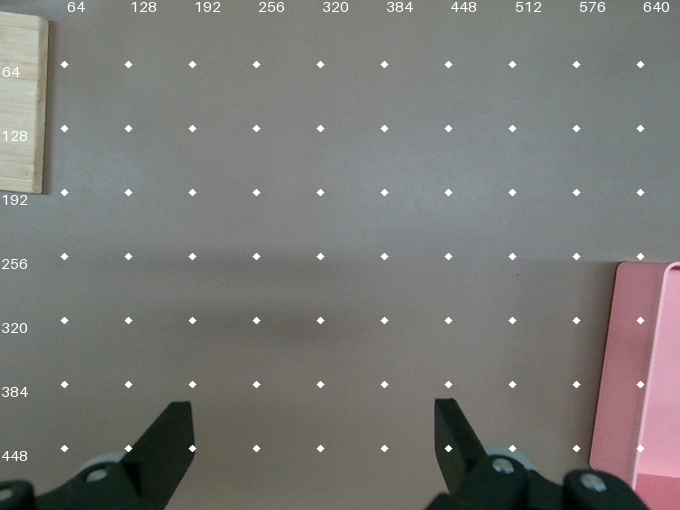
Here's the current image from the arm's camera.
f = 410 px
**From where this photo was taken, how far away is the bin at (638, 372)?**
It's 49.2 cm away.

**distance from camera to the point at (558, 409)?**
Somewhere near 58.1 cm.

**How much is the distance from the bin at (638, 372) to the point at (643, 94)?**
It comes to 35.9 cm.

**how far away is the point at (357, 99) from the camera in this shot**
Close to 55.5 cm.

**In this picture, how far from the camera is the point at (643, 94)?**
Roughly 53.6 cm from the viewpoint.

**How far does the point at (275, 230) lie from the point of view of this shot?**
About 57.6 cm from the camera.

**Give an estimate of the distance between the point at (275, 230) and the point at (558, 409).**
It's about 47.5 cm.

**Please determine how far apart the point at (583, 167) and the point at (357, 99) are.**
My estimate is 31.8 cm.

